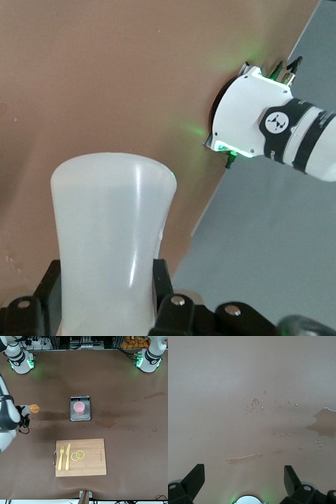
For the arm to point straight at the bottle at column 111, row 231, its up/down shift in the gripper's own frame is 3.2 cm up.
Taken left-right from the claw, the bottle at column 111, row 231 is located 0.3 cm to the right.
